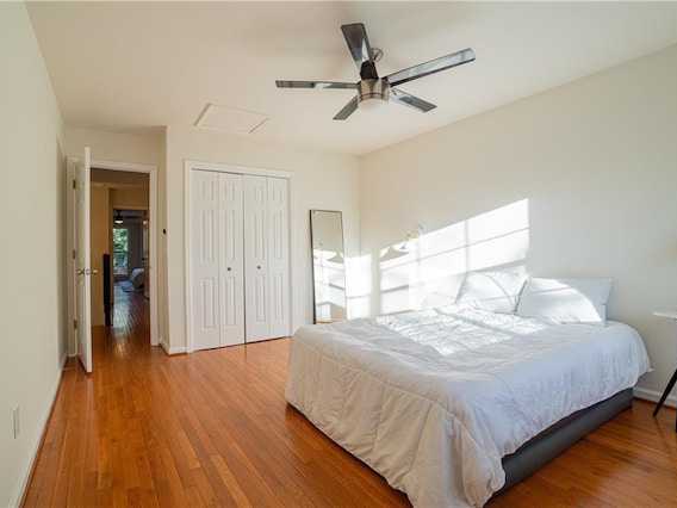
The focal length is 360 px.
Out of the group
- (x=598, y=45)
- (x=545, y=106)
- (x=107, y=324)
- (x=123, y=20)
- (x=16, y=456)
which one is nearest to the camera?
(x=16, y=456)

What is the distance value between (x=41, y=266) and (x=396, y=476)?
2712mm

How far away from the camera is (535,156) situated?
354 centimetres

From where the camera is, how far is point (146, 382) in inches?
126

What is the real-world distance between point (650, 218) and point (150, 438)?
3.91 metres

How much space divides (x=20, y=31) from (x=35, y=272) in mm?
1431

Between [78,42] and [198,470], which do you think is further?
[78,42]

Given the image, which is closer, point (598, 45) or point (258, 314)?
point (598, 45)

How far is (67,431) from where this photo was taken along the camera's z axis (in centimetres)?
234

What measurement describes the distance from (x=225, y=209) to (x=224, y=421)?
2696mm

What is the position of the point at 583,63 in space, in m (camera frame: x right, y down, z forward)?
(1.94, -1.51, 2.97)

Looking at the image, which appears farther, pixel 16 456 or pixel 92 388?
pixel 92 388

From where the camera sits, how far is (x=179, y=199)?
4.13 metres

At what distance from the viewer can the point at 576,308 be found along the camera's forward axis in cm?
297

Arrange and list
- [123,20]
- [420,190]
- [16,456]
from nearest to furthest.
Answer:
[16,456] → [123,20] → [420,190]

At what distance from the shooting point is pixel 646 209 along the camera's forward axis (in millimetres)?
2904

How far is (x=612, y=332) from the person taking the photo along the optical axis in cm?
262

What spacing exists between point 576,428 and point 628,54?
109 inches

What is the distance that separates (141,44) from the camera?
2.43 m

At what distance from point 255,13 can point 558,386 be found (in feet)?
8.98

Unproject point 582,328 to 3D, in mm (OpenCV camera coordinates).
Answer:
(1762, 541, 2717)

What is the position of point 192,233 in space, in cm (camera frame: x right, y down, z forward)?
(-174, -25, 423)

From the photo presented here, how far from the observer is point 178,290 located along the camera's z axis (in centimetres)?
413
